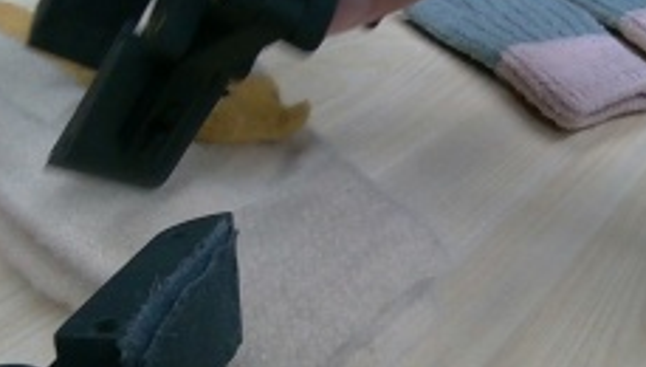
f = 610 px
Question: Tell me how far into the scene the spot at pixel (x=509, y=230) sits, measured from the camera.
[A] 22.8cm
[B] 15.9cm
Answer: [A]

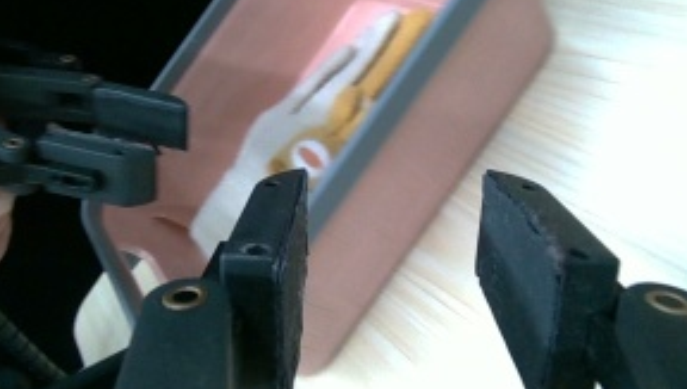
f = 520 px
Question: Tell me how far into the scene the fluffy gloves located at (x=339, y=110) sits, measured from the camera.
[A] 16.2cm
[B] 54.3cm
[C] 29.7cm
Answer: [C]

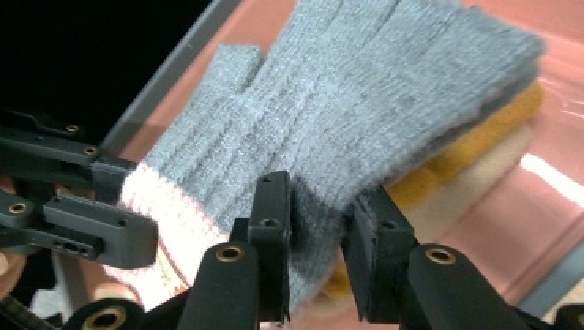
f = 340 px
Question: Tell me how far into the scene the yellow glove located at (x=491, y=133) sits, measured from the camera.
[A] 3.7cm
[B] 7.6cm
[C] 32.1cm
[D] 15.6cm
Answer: [D]

